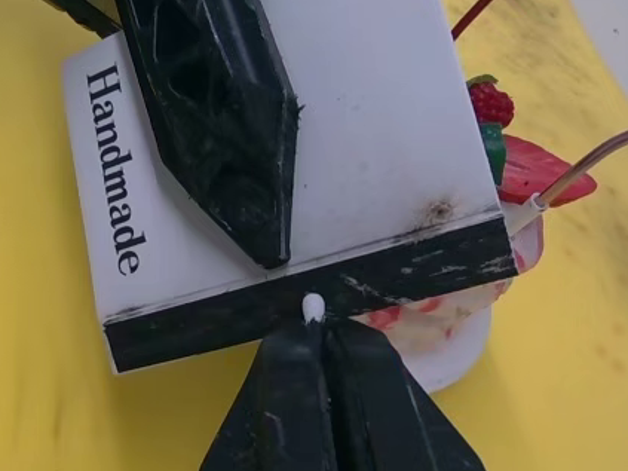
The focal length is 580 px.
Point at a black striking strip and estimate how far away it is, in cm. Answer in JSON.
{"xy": [465, 257], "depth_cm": 10.2}
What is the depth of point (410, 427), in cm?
6.9
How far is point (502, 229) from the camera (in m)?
0.10
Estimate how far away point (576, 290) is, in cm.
29.5
